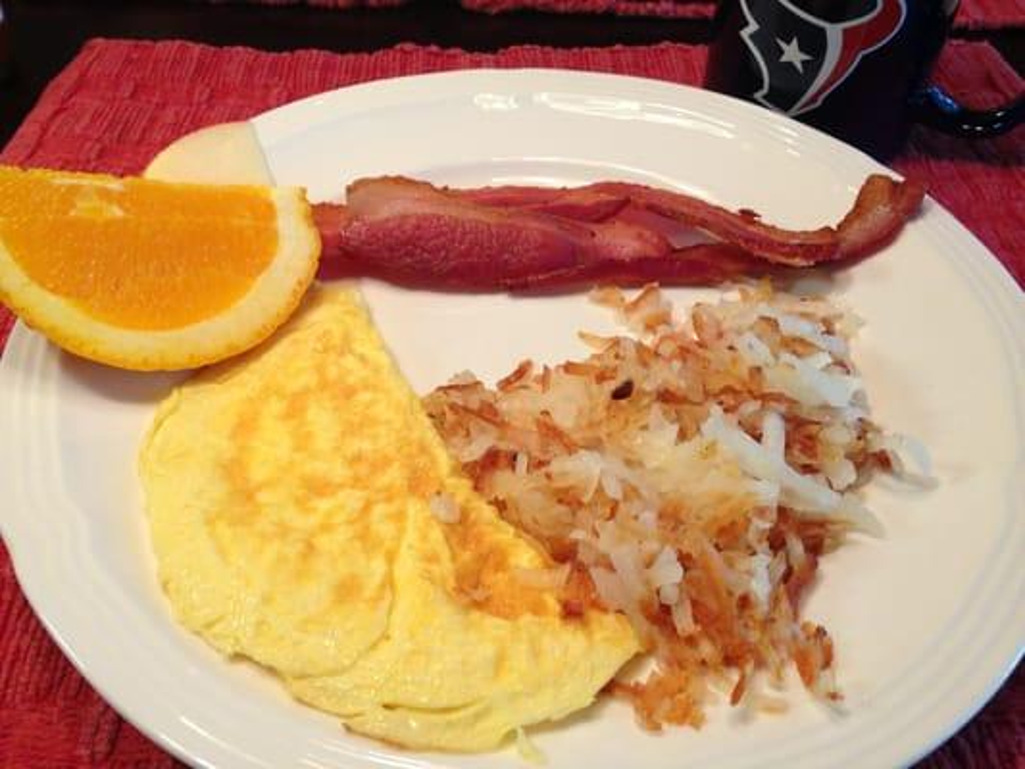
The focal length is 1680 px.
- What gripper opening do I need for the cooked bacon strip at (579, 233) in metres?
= 0.026
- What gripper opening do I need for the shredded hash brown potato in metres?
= 0.102
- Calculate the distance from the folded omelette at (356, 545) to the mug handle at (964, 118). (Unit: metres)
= 0.252
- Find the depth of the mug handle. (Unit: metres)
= 0.524
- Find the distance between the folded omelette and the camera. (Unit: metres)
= 0.392
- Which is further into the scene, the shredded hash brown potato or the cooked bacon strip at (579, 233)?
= cooked bacon strip
